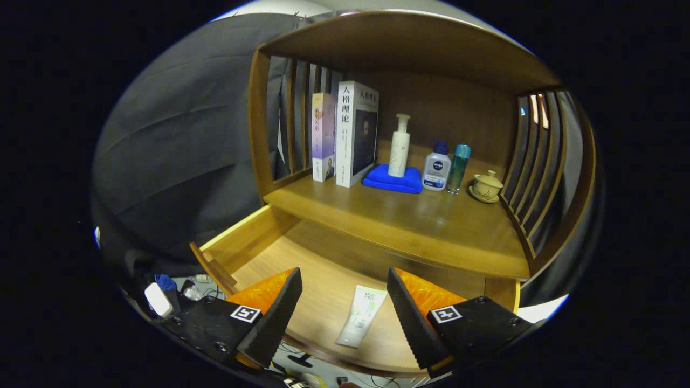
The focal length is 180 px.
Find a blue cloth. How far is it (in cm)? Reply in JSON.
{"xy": [406, 184], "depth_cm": 37.3}
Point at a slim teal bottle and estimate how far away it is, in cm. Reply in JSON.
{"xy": [461, 159], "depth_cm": 33.4}
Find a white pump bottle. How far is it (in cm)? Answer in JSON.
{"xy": [401, 136], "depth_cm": 37.6}
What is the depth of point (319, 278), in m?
0.293
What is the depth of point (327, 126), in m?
0.352
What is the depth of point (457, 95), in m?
0.323
